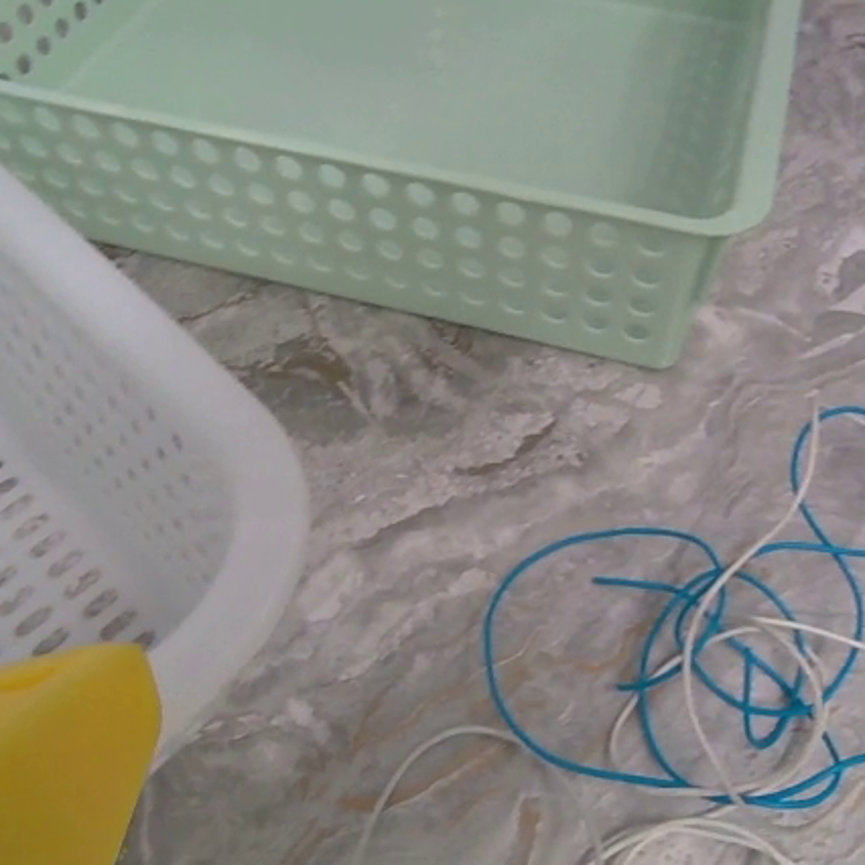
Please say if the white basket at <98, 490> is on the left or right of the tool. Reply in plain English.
Relative to the end effector, the white basket at <98, 490> falls on the left.

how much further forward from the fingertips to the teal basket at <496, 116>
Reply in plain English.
In the gripper's forward direction, the gap from the tips to the teal basket at <496, 116> measures 32.3 cm.

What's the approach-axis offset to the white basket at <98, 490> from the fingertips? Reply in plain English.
In the gripper's forward direction, the gap from the tips to the white basket at <98, 490> measures 13.7 cm.

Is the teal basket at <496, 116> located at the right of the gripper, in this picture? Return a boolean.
false

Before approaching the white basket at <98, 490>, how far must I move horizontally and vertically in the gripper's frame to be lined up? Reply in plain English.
The sideways and vertical offset from the gripper's axis to the white basket at <98, 490> is 13.9 cm to the left and 6.1 cm down.

